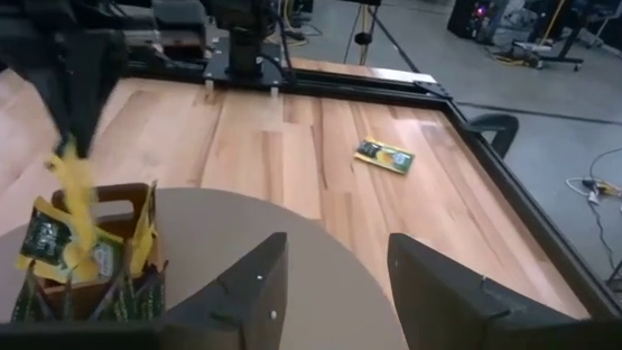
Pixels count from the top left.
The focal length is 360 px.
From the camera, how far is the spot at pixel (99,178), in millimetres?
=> ~390 millimetres
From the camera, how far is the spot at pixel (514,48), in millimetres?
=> ~4093 millimetres
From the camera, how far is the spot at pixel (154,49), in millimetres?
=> ~593 millimetres
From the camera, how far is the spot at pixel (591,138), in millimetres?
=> ~2763 millimetres
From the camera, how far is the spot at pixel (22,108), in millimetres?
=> ~476 millimetres
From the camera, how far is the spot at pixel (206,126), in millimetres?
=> ~509 millimetres
